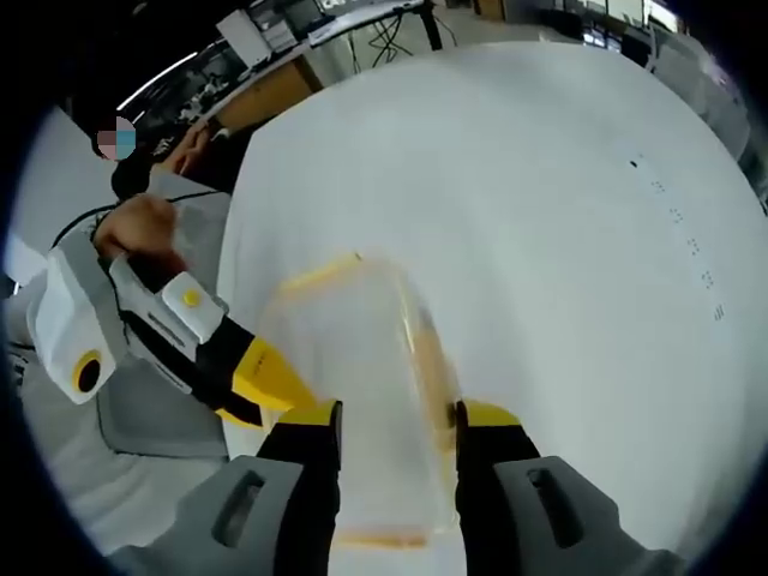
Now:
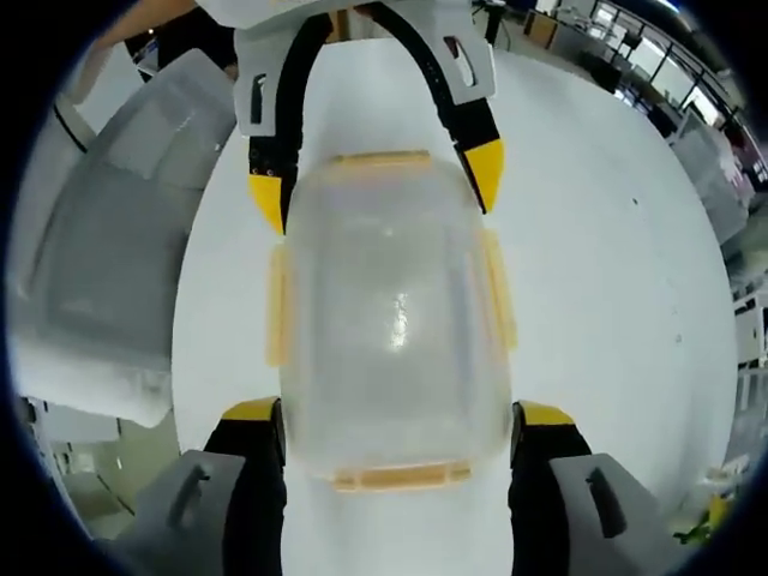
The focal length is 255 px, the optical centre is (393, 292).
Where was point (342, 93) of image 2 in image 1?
[301, 171]
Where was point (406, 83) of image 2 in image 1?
[355, 136]
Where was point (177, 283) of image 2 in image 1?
hidden
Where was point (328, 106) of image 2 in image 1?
[291, 191]
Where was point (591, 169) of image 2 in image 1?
[573, 152]
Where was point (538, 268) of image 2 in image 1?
[521, 314]
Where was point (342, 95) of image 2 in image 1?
[301, 174]
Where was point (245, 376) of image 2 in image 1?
hidden
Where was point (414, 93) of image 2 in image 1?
[364, 145]
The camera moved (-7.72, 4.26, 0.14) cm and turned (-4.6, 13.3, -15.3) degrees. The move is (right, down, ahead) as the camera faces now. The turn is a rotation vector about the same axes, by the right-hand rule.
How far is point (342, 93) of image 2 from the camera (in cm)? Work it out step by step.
In image 1: (301, 171)
Lens distortion: too large to triangulate
Estimated depth ≈ 27.3 cm
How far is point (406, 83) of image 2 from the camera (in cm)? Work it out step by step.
In image 1: (355, 136)
Lens distortion: too large to triangulate
Estimated depth ≈ 28.0 cm
